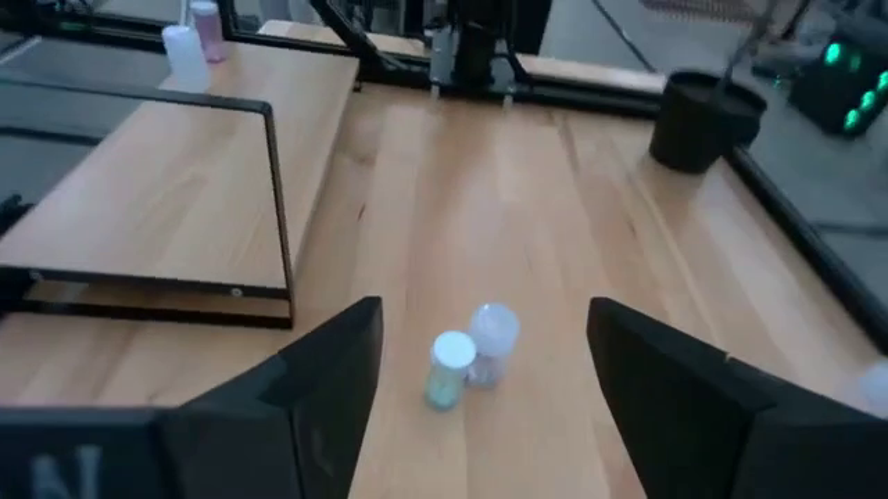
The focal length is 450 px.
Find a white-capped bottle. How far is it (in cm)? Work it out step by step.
Location: (494, 327)
Endpoints: (474, 344), (513, 345)
Apparent size = sqrt((513 - 474)**2 + (345 - 344)**2) = 39 px
Actual size ~ 2.5 cm
Depth = focal length * actual size / apparent size = 450 * 2.5 / 39 = 28.8 cm
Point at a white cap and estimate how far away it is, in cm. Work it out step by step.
Location: (454, 345)
Endpoints: (432, 350), (475, 350)
Apparent size = 475 - 432 = 43 px
Actual size ~ 2.6 cm
Depth = focal length * actual size / apparent size = 450 * 2.6 / 43 = 27.2 cm
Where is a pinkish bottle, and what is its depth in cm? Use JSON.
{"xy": [211, 32], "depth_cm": 52.9}
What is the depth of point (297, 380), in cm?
6.7
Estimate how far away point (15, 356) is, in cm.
29.7
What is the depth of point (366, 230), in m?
0.43
